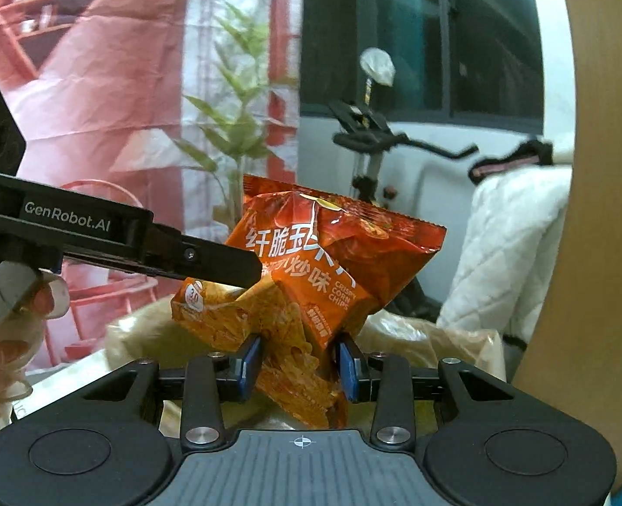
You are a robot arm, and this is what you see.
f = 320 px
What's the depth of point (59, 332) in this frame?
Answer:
32.5 in
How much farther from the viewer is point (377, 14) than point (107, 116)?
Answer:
28.8 in
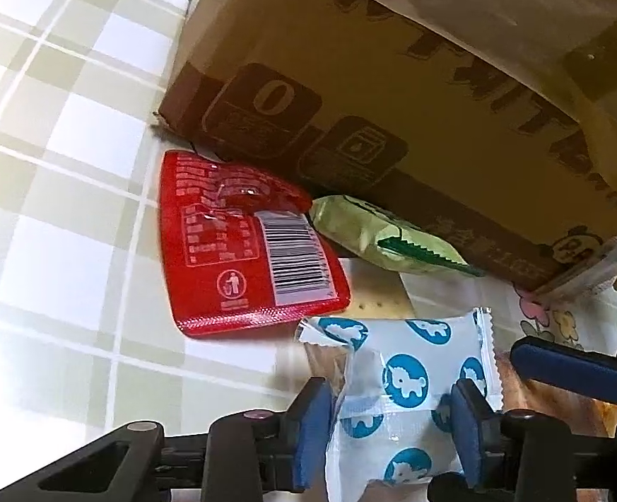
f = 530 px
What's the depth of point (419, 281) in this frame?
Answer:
10.6 in
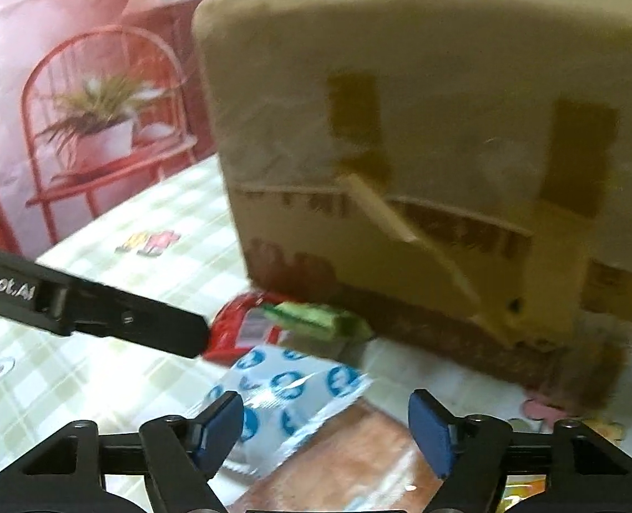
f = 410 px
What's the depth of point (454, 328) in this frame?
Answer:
9.5 in
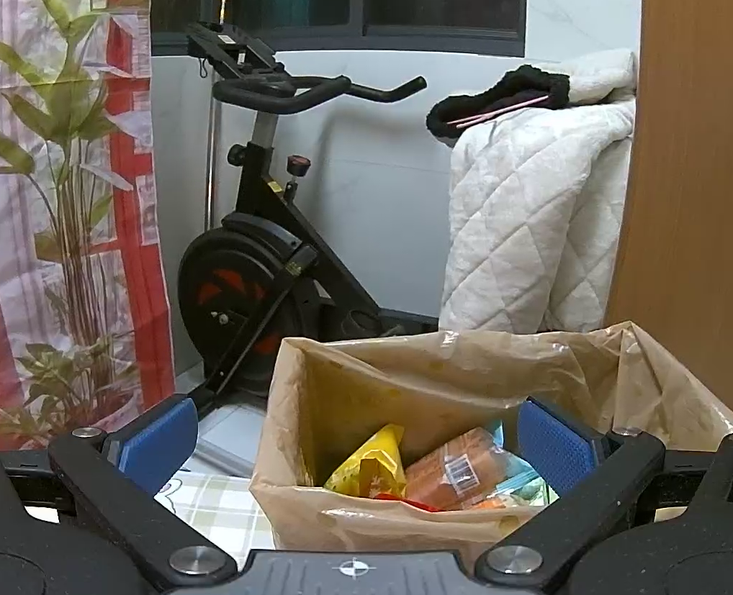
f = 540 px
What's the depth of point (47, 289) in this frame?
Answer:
34.9 in
